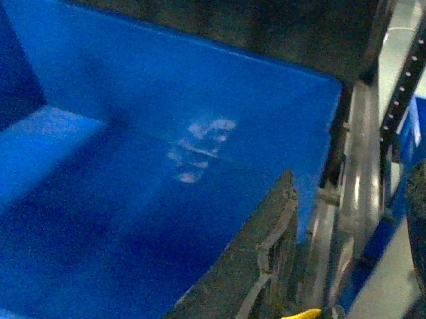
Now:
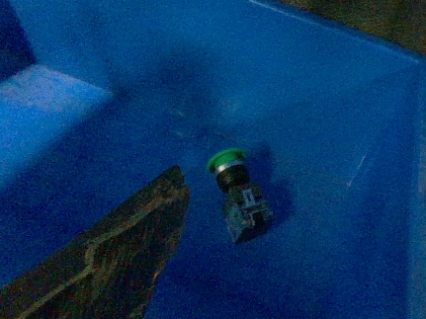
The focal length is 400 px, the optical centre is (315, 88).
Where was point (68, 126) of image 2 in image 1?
[74, 150]
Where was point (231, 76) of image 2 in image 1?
[197, 101]
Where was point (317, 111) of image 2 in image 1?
[262, 122]
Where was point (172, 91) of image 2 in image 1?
[153, 117]
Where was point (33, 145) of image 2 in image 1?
[47, 165]
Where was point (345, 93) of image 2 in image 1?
[280, 107]
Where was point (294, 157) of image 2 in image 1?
[250, 161]
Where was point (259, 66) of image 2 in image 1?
[216, 92]
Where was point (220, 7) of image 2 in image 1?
[183, 51]
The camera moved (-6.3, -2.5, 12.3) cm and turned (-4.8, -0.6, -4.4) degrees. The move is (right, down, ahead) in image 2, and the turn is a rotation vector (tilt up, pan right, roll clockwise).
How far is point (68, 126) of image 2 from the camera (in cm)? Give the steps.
Same point in image 1: (74, 150)
Lens distortion: small
With the camera's turn undone = (74, 150) rotated by (4.8, 0.6, 4.4) degrees = (79, 98)
Disparity in y = 98 − 126 = -28 px
Pixels from centre = 98 − 88 = 10 px
Depth = (focal length × move down − pixels from centre × move ahead) / disparity = (400 × (-2.5) − 10 × 12.3) / (-28) = (-1000 − 123) / (-28) = -1123 / (-28) = 40.1 cm
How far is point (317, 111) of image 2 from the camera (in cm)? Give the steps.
Same point in image 1: (262, 122)
Lens distortion: small
With the camera's turn undone = (262, 122) rotated by (4.8, 0.6, 4.4) degrees = (265, 84)
Disparity in x = 265 − 317 = -52 px
Pixels from centre = 265 − 315 = -50 px
Depth = (focal length × move right − pixels from centre × move ahead) / disparity = (400 × (-6.3) − (-50) × 12.3) / (-52) = (-2520 − (-615)) / (-52) = -1905 / (-52) = 36.6 cm
